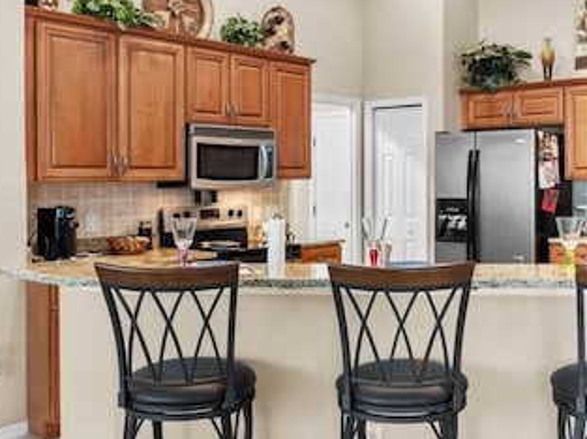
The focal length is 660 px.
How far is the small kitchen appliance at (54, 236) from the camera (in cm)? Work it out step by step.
Edges: (56, 205), (56, 260)
Real size: about 31.8 cm
Apparent size = 260 - 205 = 55 px
Distance from the camera = focal length * real size / apparent size = 660 * 31.8 / 55 = 381.6 cm
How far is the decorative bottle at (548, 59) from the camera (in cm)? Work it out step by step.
Edges: (547, 36), (547, 81)
Real size: about 39.7 cm
Apparent size = 81 - 36 = 45 px
Distance from the camera = focal length * real size / apparent size = 660 * 39.7 / 45 = 582.3 cm
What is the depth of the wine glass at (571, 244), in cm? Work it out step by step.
Edges: (571, 216), (571, 272)
Real size: about 22.0 cm
Apparent size = 272 - 216 = 56 px
Distance from the camera = focal length * real size / apparent size = 660 * 22.0 / 56 = 259.3 cm
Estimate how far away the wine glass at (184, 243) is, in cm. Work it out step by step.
Edges: (183, 215), (183, 265)
Real size: about 19.7 cm
Apparent size = 265 - 215 = 50 px
Distance from the camera = focal length * real size / apparent size = 660 * 19.7 / 50 = 260.0 cm
